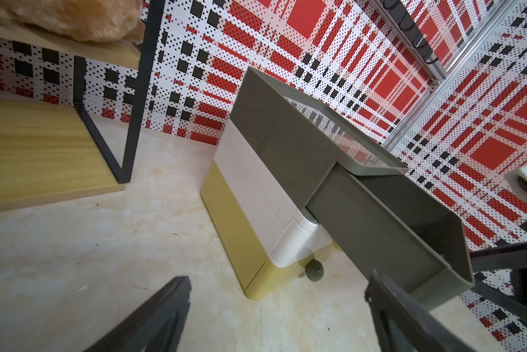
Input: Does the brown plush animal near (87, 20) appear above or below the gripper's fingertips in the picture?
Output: In the picture, the brown plush animal near (87, 20) is above the gripper's fingertips.
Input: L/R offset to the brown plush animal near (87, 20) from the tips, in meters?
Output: The sideways correction needed to align the end effector with the brown plush animal near (87, 20) is 0.136 meters to the left.
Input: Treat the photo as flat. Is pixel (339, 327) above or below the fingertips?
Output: In the photo, pixel (339, 327) is below the fingertips.
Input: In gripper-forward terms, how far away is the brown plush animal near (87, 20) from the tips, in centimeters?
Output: Along the tool axis, the brown plush animal near (87, 20) sits beyond the tool tip by 10.9 centimeters.
